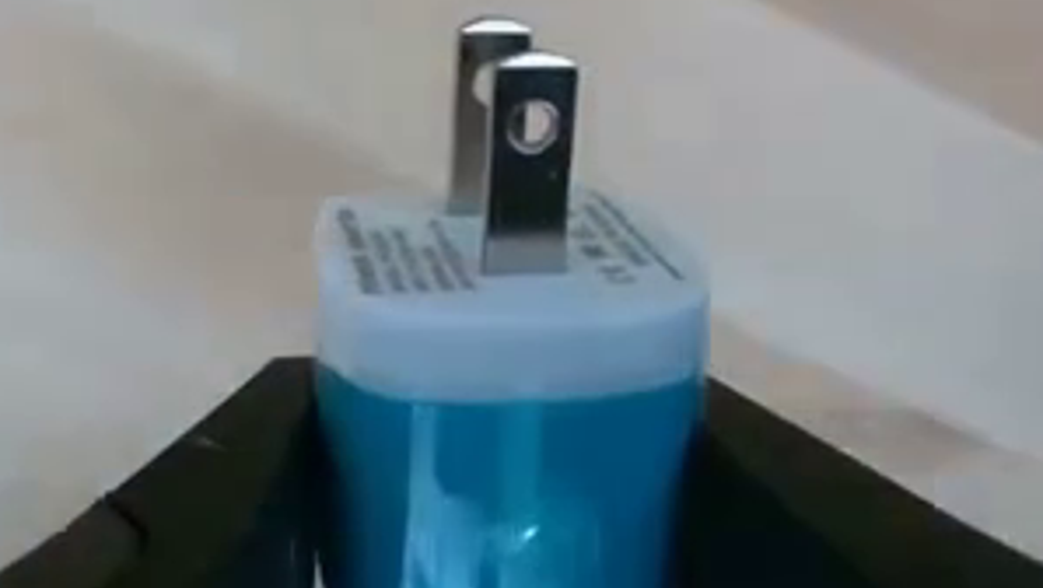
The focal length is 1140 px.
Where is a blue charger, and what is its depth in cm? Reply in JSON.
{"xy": [509, 295], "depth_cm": 8.6}
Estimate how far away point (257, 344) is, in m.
0.174
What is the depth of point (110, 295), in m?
0.172
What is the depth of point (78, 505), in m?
0.181
